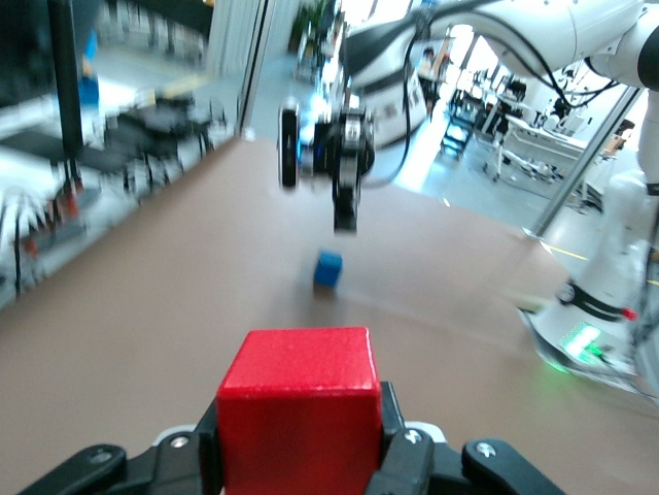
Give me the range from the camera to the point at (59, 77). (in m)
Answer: 0.869
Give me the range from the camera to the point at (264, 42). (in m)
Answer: 1.317
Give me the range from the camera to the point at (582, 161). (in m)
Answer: 1.387
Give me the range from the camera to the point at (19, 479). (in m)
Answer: 0.395
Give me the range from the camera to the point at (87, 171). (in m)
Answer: 0.882
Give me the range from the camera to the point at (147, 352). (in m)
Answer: 0.560
